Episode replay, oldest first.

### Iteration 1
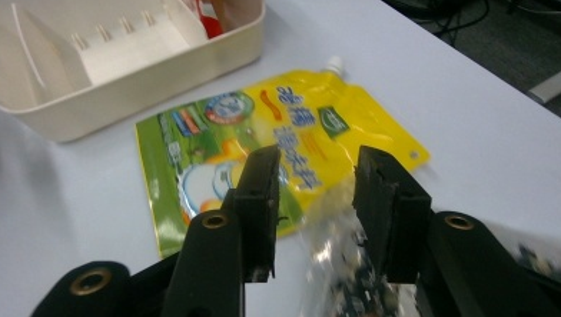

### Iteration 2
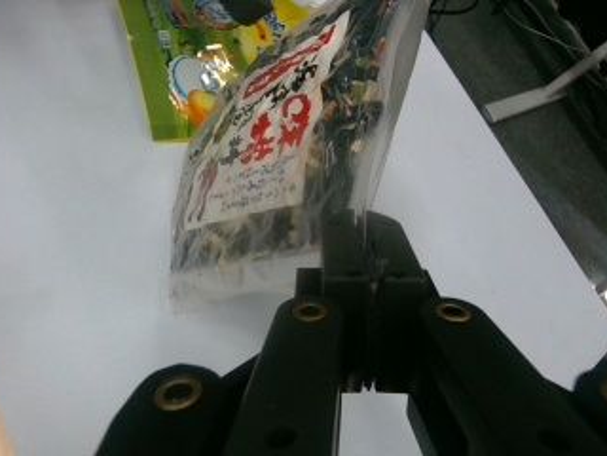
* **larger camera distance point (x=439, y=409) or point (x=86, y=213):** point (x=86, y=213)
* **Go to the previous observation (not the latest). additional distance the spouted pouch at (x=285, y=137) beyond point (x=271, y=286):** 4.5 centimeters
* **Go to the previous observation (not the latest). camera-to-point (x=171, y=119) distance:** 25.8 centimeters
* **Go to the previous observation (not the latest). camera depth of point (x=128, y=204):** 23.9 centimeters
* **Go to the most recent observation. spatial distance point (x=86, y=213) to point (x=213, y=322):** 11.6 centimeters
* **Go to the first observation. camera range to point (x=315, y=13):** 37.3 centimeters
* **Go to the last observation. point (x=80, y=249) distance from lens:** 28.0 centimeters
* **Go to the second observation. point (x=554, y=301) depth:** 40.9 centimeters
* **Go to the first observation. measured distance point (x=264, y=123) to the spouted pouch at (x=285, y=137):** 2.1 centimeters
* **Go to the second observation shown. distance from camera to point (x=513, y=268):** 40.5 centimeters
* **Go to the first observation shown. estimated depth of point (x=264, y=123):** 25.2 centimeters
